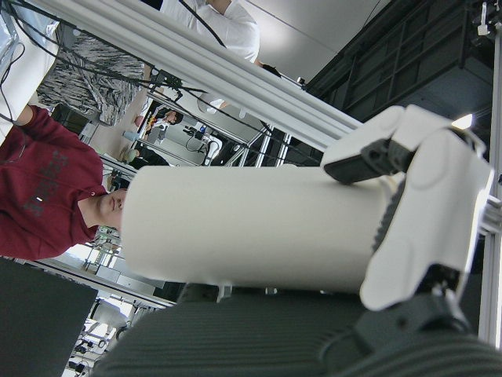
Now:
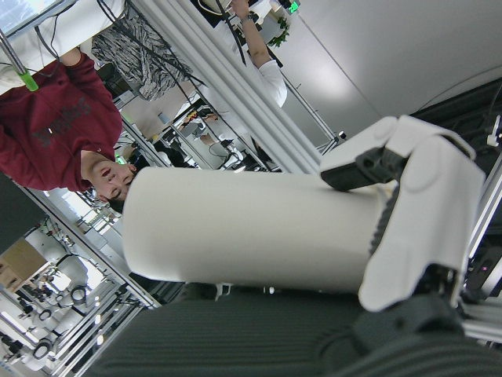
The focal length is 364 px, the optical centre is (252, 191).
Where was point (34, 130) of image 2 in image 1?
[23, 203]
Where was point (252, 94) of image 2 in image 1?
[257, 80]
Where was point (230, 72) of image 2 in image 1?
[228, 67]
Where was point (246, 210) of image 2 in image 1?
moved
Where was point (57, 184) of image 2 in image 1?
[69, 245]
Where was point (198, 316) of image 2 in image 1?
on the gripper
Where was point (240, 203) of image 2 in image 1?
moved
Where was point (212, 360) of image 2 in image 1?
on the gripper
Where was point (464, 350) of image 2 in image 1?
on the gripper
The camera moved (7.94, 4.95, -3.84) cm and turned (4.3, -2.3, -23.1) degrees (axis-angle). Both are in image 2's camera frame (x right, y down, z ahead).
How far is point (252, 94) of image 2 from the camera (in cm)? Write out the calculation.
Match in image 1: (257, 80)
Lens distortion: small
Corrected for the turn = (257, 80) rotated by (-4.3, 2.3, 23.1) degrees = (308, 122)
Parallax in x = 308 − 252 = 56 px
Pixels from centre = 308 − 252 = 56 px
Depth = (focal length × move right − pixels from centre × move ahead) / parallax = (364 × 7.94 − 56 × (-3.84)) / 56 = (2890.16 − (-215.04)) / 56 = 3105.2 / 56 = 55.4 cm
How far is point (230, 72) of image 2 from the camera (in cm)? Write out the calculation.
Match in image 1: (228, 67)
Lens distortion: small
Corrected for the turn = (228, 67) rotated by (-4.3, 2.3, 23.1) degrees = (287, 99)
Parallax in x = 287 − 230 = 57 px
Pixels from centre = 287 − 252 = 35 px
Depth = (focal length × move right − pixels from centre × move ahead) / parallax = (364 × 7.94 − 35 × (-3.84)) / 57 = (2890.16 − (-134.4)) / 57 = 3024.56 / 57 = 53.1 cm
